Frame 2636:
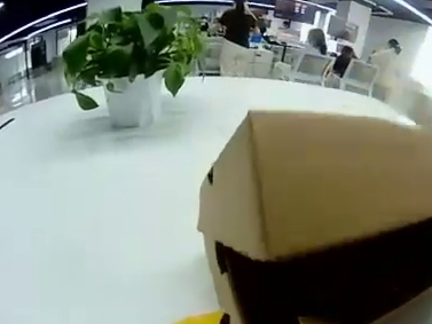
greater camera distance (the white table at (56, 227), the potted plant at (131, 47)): The potted plant.
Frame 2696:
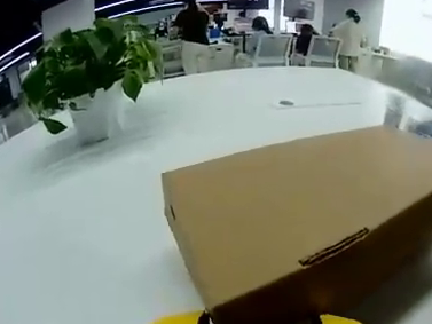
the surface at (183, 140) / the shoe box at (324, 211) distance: 397 millimetres.
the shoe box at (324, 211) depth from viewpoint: 111 millimetres.
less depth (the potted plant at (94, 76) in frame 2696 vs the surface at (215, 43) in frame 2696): The potted plant at (94, 76) in frame 2696.
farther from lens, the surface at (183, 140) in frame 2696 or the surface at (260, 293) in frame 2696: The surface at (183, 140) in frame 2696.
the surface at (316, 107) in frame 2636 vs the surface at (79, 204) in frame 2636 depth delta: 443 millimetres.
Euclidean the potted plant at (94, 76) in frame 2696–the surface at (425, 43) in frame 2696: 5075 millimetres.
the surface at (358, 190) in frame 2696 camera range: 123 millimetres.
